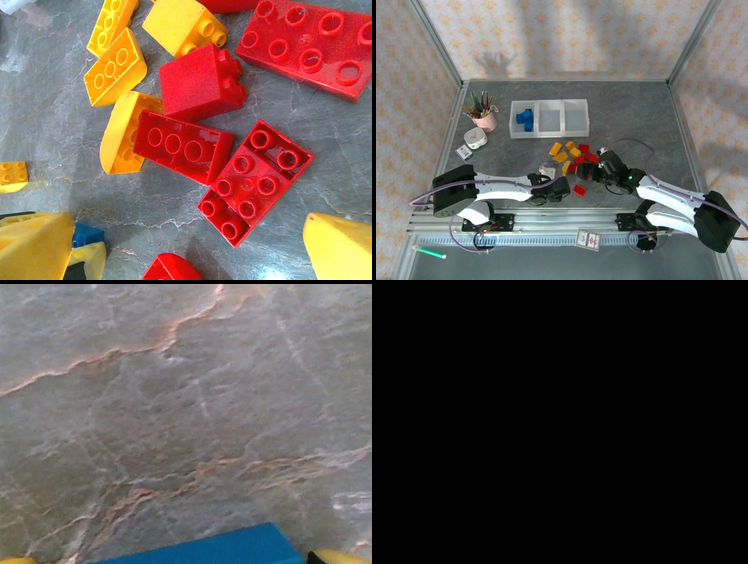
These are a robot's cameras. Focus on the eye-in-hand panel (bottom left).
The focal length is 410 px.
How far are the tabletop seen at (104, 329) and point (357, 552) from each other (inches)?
3.1 inches
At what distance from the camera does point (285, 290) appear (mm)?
89 millimetres
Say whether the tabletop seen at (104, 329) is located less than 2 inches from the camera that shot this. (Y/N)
N
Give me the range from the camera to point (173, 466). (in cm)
9.1 centimetres
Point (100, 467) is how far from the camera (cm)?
9.0 centimetres
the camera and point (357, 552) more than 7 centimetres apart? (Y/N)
Y
